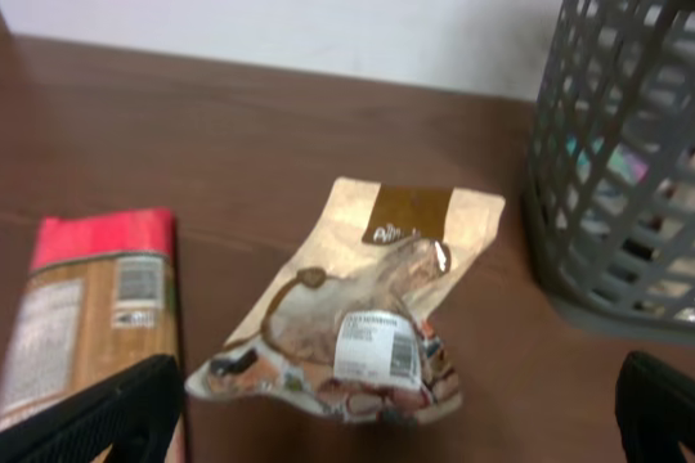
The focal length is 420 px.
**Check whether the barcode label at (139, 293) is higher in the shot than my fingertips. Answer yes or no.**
Yes.

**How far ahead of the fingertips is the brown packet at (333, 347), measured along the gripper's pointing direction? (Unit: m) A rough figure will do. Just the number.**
0.12

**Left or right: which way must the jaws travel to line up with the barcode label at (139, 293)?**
left

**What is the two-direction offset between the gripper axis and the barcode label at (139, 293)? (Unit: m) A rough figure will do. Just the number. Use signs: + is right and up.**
[-0.15, -0.08]

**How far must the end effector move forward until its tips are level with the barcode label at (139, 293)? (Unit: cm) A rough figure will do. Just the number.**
15

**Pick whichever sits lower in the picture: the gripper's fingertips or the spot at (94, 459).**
The spot at (94, 459).

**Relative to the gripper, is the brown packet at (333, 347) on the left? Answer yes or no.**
Yes.

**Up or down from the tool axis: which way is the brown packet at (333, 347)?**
down

